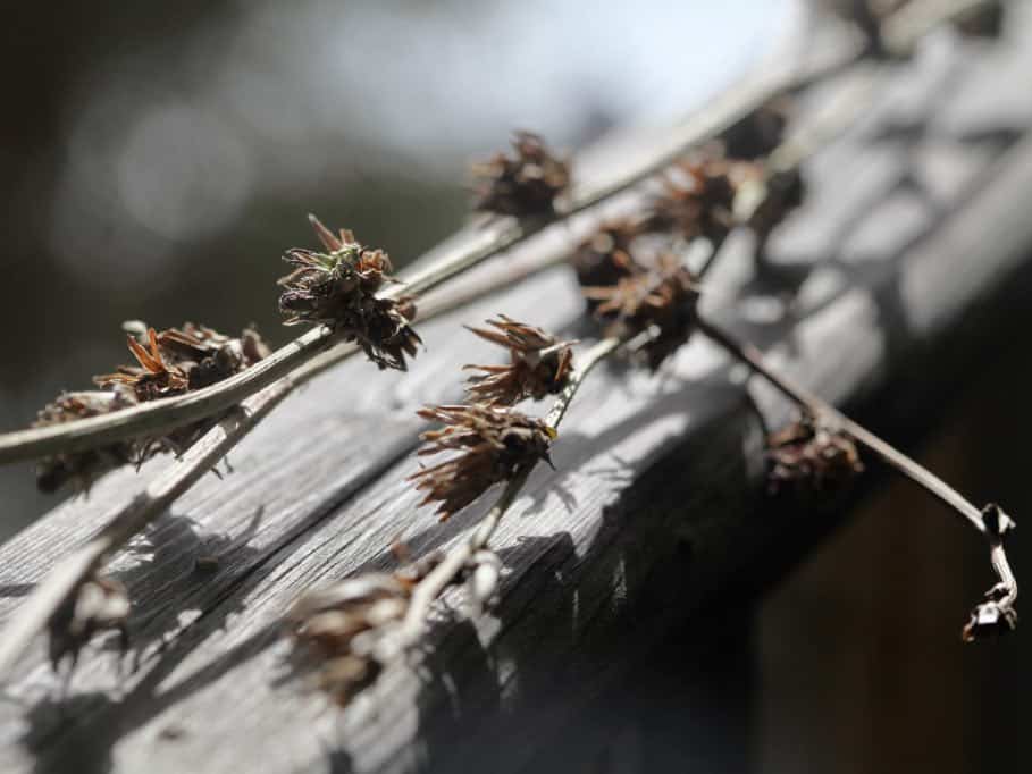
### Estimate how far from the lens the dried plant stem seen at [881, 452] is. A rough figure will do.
18 cm

